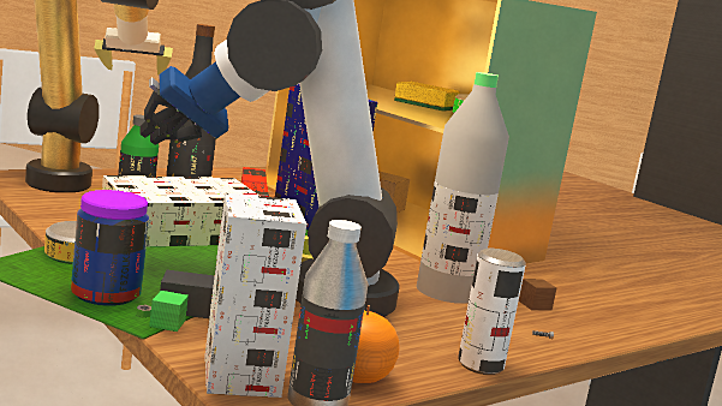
Hey, which is nearer the camera, the can seen at (x=491, y=311) or point (x=49, y=93)?
=> the can seen at (x=491, y=311)
which is nearer, point (x=36, y=121) or point (x=145, y=299)
=> Going with point (x=145, y=299).
From where this photo was taken, how far away is the block seen at (x=168, y=310), in centimeters?
=> About 92.8cm.
Looking at this photo, what's the depth of the sponge seen at (x=425, y=95), in centimeters?
=> That's 150.0cm.
What's the spatial distance between the block seen at (x=168, y=310) and point (x=49, y=93), in centimeters?
=> It comes to 58.8cm.
